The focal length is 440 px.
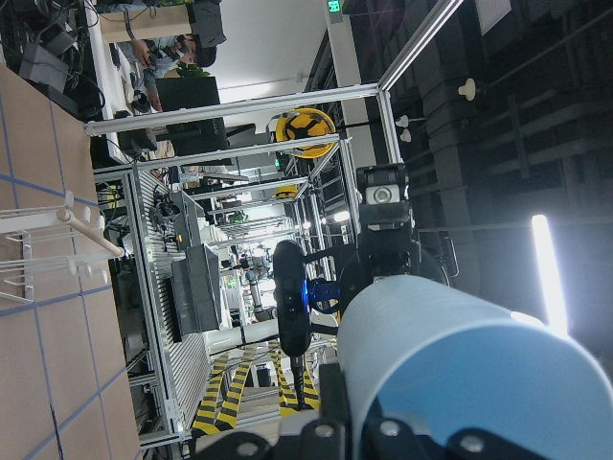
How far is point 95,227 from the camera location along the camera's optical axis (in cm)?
77.4

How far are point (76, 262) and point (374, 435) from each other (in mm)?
740

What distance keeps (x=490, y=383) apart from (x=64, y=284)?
1.018 m

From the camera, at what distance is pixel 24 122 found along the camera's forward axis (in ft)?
3.021

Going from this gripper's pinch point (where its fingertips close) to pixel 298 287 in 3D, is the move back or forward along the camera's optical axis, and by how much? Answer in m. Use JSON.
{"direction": "forward", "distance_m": 0.165}

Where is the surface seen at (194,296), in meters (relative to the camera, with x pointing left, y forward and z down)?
(0.537, 2.089, 0.305)

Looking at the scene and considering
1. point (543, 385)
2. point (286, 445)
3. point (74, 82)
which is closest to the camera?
point (286, 445)

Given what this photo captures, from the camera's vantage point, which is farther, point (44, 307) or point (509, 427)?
point (44, 307)

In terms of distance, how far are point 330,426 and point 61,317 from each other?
3.252ft

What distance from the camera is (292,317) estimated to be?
1.074ft

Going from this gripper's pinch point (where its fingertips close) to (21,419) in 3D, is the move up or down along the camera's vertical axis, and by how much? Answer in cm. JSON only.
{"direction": "down", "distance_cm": 25.0}

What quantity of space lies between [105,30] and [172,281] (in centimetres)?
114.1

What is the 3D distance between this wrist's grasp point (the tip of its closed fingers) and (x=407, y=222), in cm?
9.6

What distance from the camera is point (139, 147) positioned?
196.6cm

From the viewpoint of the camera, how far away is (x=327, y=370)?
0.152m

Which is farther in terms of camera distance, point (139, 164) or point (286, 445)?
point (139, 164)

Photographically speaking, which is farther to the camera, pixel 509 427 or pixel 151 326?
pixel 151 326

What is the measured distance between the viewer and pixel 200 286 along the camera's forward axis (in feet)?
6.882

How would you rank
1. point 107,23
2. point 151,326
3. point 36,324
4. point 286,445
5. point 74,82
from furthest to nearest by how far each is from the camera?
point 107,23, point 151,326, point 74,82, point 36,324, point 286,445

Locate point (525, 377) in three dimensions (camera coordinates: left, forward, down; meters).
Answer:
(-0.076, 0.155, 0.051)

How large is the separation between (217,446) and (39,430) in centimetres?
86.0

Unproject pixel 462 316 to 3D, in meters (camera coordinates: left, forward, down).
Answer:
(-0.045, 0.131, 0.025)

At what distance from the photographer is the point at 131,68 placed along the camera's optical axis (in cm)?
227.9

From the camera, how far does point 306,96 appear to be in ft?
4.294

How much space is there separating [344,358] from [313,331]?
7.26 inches

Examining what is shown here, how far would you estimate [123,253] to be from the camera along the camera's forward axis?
83.3 cm

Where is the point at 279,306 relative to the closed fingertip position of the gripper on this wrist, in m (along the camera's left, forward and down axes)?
(0.035, 0.171, -0.002)
